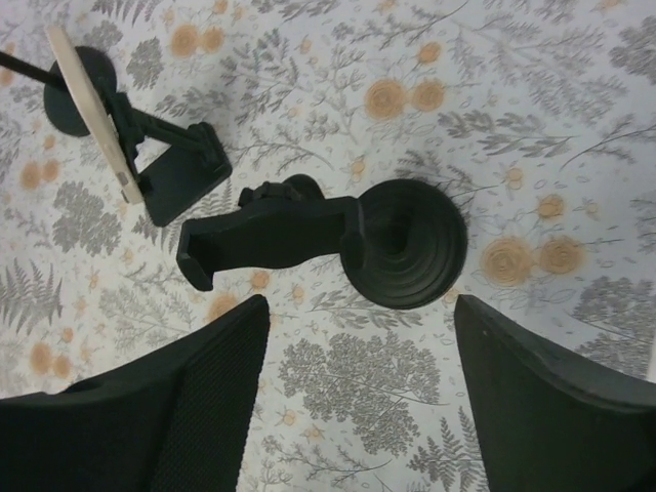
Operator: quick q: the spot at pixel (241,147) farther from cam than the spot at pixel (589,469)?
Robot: Yes
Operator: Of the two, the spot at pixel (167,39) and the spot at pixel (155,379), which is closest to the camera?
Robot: The spot at pixel (155,379)
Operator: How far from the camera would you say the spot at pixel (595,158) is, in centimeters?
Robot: 32.3 centimetres
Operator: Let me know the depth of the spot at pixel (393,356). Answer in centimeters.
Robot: 38.2 centimetres
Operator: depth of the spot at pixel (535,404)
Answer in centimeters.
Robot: 7.8 centimetres
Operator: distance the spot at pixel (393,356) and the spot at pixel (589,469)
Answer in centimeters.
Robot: 33.0 centimetres
